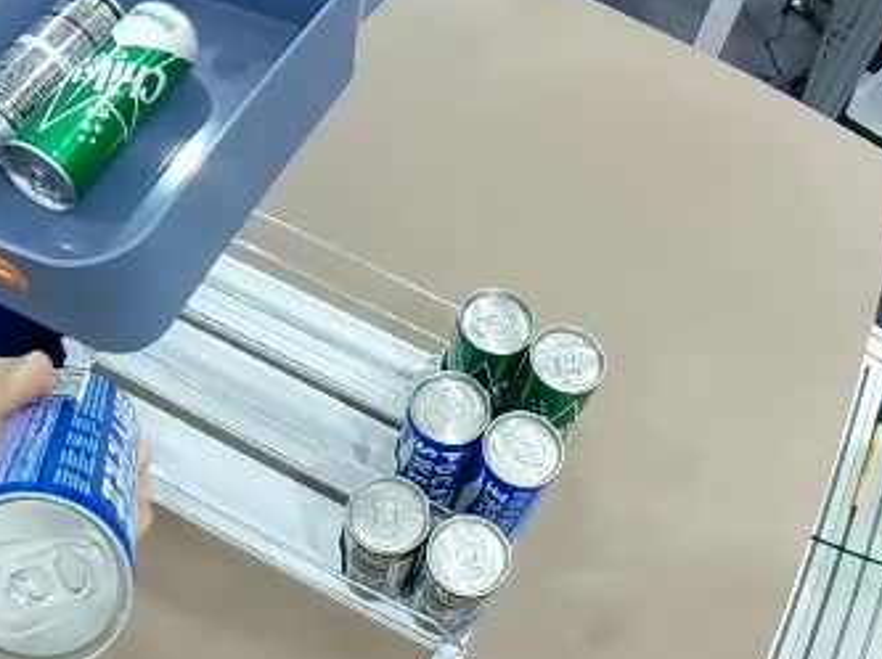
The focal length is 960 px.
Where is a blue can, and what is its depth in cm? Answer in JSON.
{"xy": [443, 424], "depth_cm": 58.9}
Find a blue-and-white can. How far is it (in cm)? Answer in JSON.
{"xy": [520, 453], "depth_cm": 58.4}
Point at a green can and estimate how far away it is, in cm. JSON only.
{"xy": [67, 141], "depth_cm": 48.1}
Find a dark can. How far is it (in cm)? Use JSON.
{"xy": [62, 41], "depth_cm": 49.8}
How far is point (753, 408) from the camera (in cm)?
77.8
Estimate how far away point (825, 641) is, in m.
0.837
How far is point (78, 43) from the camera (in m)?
0.505
